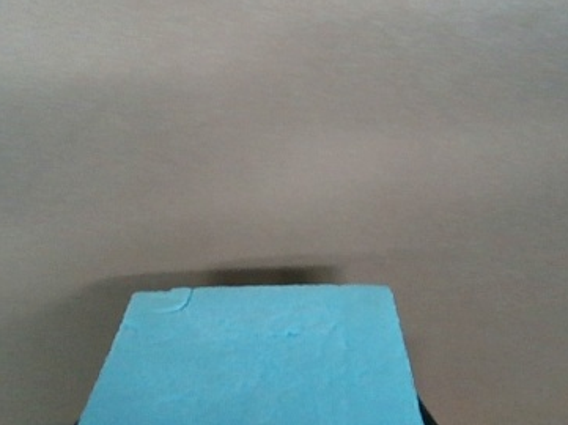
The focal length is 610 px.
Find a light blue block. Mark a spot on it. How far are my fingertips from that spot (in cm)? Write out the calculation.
Where the fingertips would meet: pixel (267, 410), depth ≈ 16.4 cm
Light blue block: pixel (249, 421), depth ≈ 11.3 cm
Ahead = object depth - fingertip depth = 11.3 - 16.4 = -5.1 cm
Right of the fingertips ≈ 0.0 cm
Down from the fingertips ≈ -1.8 cm
Total distance = sqrt(ahead^2 + right^2 + down^2) = sqrt((-5.1)^2 + 0.0^2 + (-1.8)^2) = 5.4 cm
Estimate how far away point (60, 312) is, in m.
0.167
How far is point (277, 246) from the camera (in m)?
0.166
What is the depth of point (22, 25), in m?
0.149
